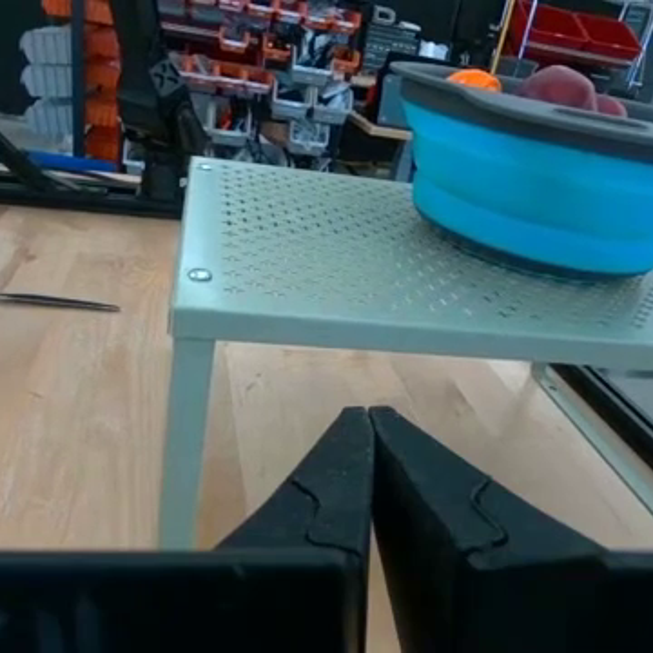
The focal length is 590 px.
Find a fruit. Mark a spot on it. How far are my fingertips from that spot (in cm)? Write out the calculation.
Where the fingertips would meet: at (364, 431), depth ≈ 10.9 cm
Fruit: at (563, 82), depth ≈ 30.3 cm
Ahead = object depth - fingertip depth = 30.3 - 10.9 = 19.4 cm
Right of the fingertips ≈ 12.2 cm
Down from the fingertips ≈ -14.7 cm
Total distance = √(ahead² + right² + down²) = √(19.4² + 12.2² + (-14.7)²) = 27.2 cm
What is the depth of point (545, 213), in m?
0.27
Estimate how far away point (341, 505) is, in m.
0.07
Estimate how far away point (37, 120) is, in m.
2.54
